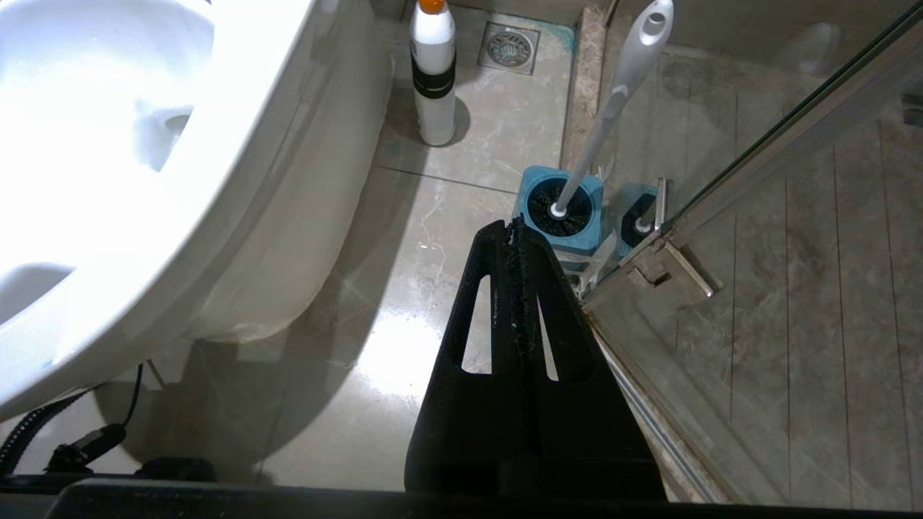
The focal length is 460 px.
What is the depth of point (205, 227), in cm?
29.0
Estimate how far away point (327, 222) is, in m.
0.595
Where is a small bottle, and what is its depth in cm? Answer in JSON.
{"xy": [430, 22], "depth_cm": 50.6}
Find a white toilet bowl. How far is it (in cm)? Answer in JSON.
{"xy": [241, 143], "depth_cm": 30.1}
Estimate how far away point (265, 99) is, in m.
0.312
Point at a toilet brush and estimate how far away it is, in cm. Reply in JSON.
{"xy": [559, 204], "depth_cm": 53.2}
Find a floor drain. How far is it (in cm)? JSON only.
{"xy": [510, 42], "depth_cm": 79.4}
